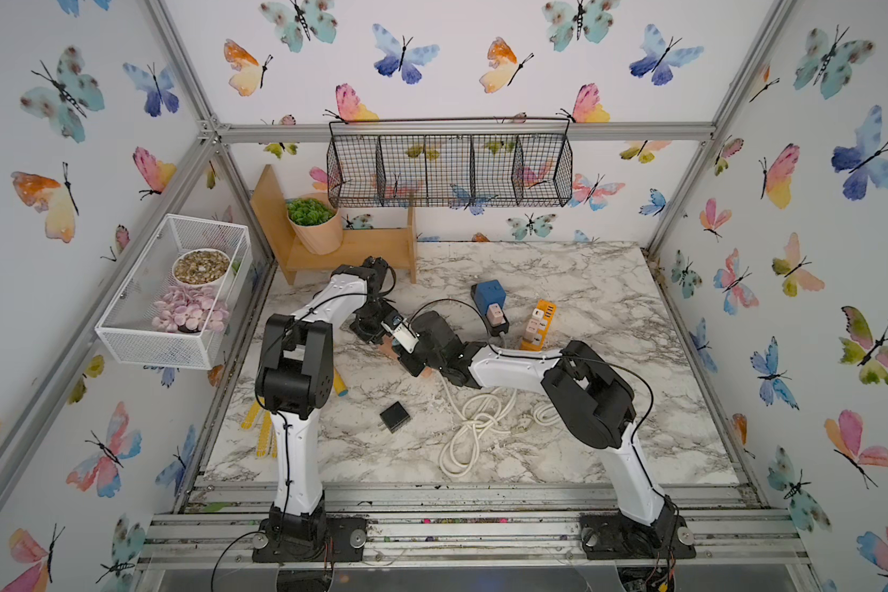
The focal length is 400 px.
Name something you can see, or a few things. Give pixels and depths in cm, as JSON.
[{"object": "black plug adapter", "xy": [394, 416], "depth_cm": 88.0}, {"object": "black wire basket", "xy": [529, 162], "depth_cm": 100.1}, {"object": "white wire basket", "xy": [187, 306], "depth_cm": 63.2}, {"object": "bowl of pebbles", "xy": [203, 267], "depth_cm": 72.5}, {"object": "potted green plant", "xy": [315, 219], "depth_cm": 103.4}, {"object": "pink plug adapter", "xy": [495, 316], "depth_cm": 99.4}]
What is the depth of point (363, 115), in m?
0.954
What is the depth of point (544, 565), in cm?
73.2
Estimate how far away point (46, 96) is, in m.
0.593
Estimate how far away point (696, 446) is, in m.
0.863
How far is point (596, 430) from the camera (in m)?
0.533
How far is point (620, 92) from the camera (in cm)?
92.5
